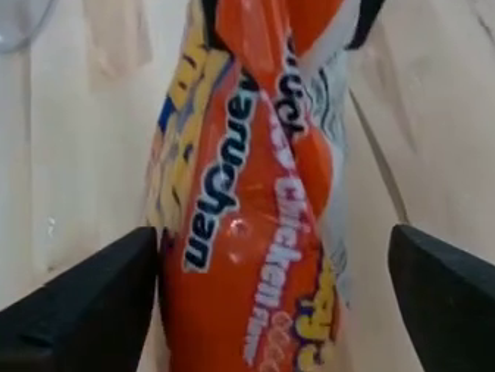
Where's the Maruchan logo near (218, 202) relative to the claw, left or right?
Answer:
Left.
